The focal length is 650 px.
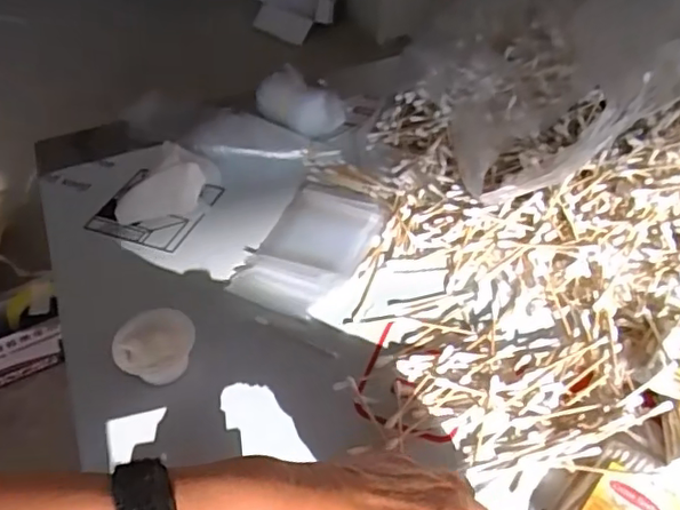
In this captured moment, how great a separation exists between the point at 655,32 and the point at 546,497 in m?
0.331

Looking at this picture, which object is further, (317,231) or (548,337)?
(317,231)

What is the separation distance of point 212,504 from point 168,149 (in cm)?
39.1

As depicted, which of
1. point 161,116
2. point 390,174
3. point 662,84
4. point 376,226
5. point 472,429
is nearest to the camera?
point 472,429

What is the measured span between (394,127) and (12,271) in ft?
2.422

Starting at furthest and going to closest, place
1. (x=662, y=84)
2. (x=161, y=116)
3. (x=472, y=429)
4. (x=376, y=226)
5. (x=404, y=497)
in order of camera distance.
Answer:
(x=161, y=116)
(x=376, y=226)
(x=662, y=84)
(x=472, y=429)
(x=404, y=497)

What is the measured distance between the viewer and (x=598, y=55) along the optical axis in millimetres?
549

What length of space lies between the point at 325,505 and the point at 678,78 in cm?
38.4

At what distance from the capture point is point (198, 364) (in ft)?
1.494

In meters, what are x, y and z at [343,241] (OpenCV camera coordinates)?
(0.003, -0.011, 0.526)

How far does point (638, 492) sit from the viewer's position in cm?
36.6

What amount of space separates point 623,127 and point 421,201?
0.166m

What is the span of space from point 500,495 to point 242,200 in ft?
1.082

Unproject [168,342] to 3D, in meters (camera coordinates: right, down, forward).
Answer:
(-0.116, 0.059, 0.434)

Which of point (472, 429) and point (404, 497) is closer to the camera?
point (404, 497)

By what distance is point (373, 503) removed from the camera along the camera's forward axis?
285mm

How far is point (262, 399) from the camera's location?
1.430ft

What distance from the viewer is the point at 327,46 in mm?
1711

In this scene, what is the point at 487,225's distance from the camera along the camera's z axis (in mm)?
505

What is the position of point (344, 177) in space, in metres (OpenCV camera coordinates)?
(0.004, -0.071, 0.593)

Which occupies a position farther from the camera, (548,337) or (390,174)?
(390,174)

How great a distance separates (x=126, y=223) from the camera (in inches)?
21.83

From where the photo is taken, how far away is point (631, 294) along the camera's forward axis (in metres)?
0.458
